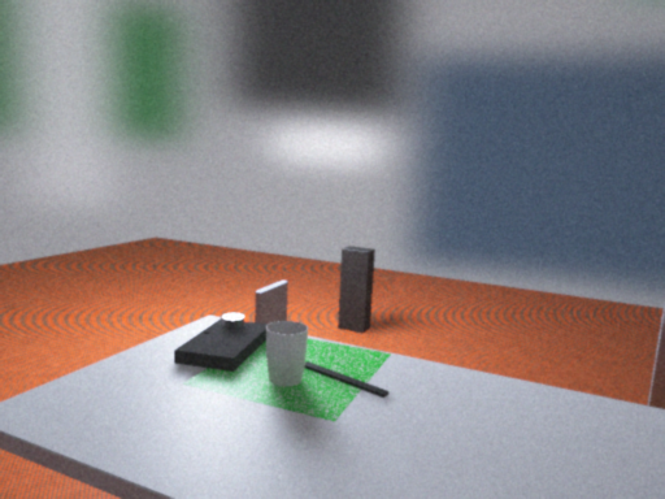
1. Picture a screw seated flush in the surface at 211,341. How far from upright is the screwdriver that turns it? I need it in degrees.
approximately 1 deg
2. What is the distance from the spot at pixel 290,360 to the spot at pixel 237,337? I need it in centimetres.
approximately 20.7 centimeters
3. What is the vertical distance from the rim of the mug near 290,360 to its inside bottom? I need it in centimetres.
approximately 9.3 centimeters
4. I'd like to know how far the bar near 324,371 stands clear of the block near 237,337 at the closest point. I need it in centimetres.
approximately 11.3 centimeters
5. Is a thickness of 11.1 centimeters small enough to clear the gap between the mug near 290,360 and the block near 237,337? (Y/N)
N
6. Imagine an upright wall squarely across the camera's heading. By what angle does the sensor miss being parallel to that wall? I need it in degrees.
approximately 11 deg
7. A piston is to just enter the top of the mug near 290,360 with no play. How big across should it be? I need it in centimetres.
approximately 7.3 centimeters
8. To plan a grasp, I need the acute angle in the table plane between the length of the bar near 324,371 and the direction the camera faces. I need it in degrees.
approximately 52 deg
